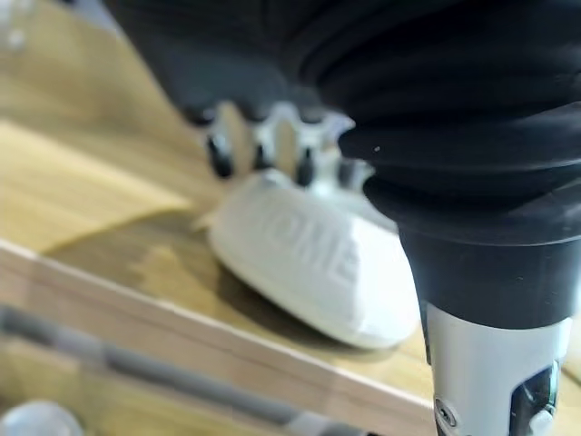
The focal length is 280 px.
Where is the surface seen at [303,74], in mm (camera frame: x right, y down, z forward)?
(2, -40, 71)

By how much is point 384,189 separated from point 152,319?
10.9 cm

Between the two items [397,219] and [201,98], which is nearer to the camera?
[397,219]

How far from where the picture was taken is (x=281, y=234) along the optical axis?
0.14 m

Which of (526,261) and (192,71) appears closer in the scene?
(526,261)

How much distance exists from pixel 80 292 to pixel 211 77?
100mm

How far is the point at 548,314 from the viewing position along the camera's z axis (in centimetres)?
6.9

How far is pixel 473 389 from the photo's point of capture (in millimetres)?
80

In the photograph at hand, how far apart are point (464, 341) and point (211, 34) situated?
4.22 inches

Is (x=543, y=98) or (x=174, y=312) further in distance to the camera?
(x=174, y=312)

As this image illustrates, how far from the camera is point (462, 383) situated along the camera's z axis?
8.2cm

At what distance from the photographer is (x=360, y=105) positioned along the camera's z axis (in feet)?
0.21

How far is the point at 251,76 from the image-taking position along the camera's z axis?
93 mm

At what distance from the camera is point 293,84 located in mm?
87

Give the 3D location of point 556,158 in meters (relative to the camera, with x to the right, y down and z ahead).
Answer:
(0.044, -0.013, 0.048)

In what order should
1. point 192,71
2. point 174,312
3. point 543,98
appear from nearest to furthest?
point 543,98
point 192,71
point 174,312

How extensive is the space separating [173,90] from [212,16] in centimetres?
4.0

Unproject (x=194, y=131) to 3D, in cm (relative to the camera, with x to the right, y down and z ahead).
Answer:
(-4.6, -4.6, 12.8)

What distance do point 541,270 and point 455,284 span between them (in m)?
0.02

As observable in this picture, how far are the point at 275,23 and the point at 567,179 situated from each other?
68 mm

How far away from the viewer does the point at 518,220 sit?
54 mm

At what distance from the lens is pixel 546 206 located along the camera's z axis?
0.176ft

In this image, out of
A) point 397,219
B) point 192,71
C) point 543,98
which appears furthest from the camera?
point 192,71
